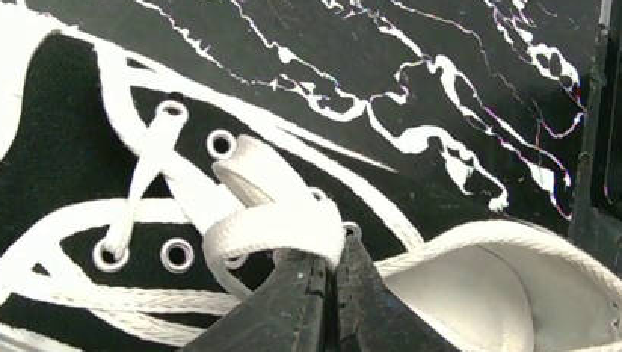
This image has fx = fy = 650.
Operator: If you measured from the camera, how much farther would pixel [23, 254] be than pixel [296, 321]?
Options: 6 centimeters | 4 centimeters
Robot: 6 centimeters
Operator: If you measured from the camera, how much farther would pixel [450, 79] be than pixel [26, 101]?
Options: 90 centimeters | 15 centimeters | 28 centimeters | 50 centimeters
Robot: 15 centimeters
Operator: If you measured from the camera, how much farther would pixel [482, 20] be than pixel [246, 166]?
Options: 17 centimeters | 8 centimeters | 12 centimeters | 5 centimeters
Robot: 17 centimeters
Operator: How far is pixel [151, 15] from where the picture was taken?
Options: 11 centimeters | 102 centimeters | 24 centimeters | 49 centimeters
Robot: 24 centimeters
